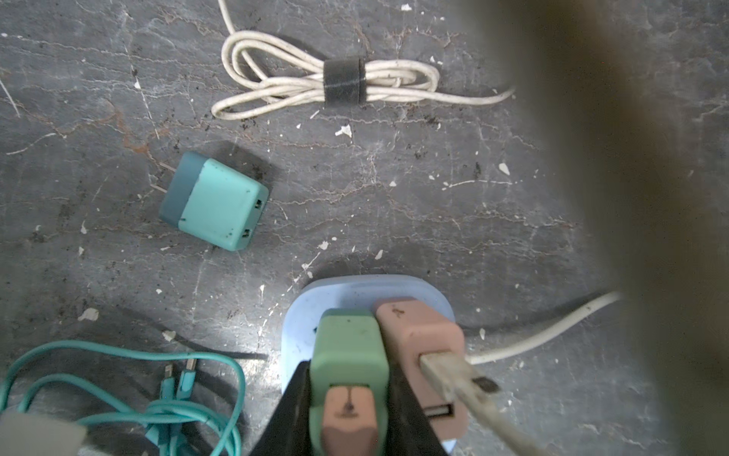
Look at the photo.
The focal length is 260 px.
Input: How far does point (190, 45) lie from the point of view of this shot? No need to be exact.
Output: Approx. 169 millimetres.
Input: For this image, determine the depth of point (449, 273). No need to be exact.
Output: Approx. 172 millimetres.
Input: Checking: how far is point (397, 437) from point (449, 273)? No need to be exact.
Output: Approx. 120 millimetres.
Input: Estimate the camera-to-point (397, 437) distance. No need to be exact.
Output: Approx. 68 millimetres.
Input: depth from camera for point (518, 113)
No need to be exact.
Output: Approx. 176 millimetres.
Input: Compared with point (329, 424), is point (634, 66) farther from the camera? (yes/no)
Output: Yes.
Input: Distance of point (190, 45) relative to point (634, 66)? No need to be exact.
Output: Approx. 307 millimetres.
